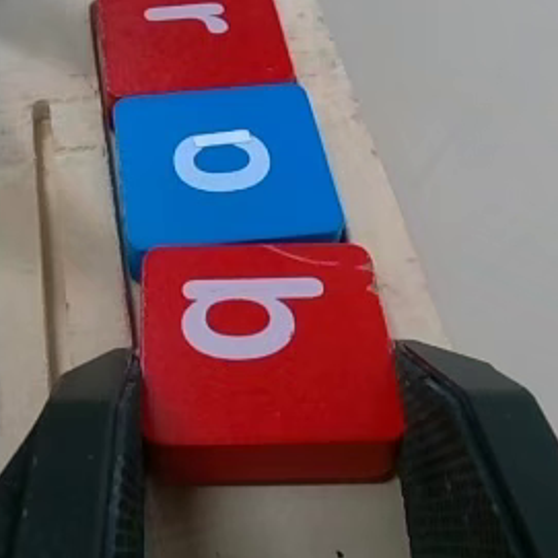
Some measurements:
Tell me the distance from the viewpoint to the red block at <268, 361>.
A. 19.8 cm B. 9.3 cm
Answer: B
is the red block at <268, 361> over 5.2 cm wide
A. No B. Yes
Answer: A
